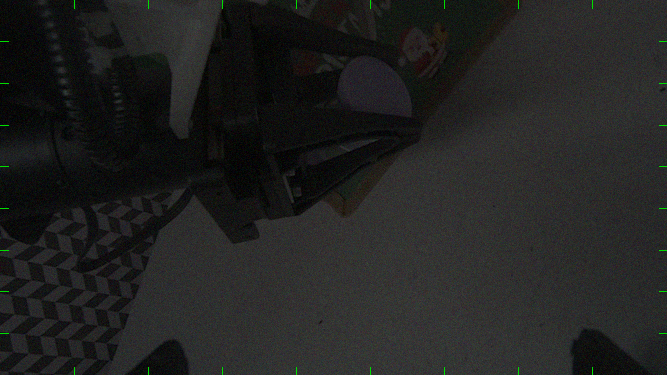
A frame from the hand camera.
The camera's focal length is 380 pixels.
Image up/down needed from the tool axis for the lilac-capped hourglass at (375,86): up
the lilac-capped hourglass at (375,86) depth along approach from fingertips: 129 millimetres
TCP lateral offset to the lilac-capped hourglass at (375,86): right 8 millimetres
